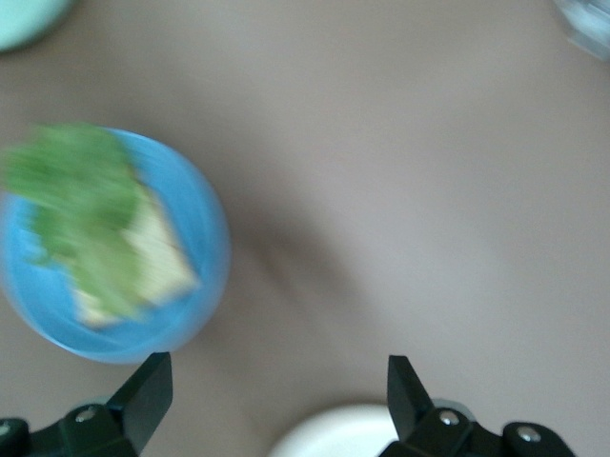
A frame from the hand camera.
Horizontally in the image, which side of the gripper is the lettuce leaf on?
left
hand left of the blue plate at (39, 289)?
No
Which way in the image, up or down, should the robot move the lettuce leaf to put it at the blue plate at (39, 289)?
down
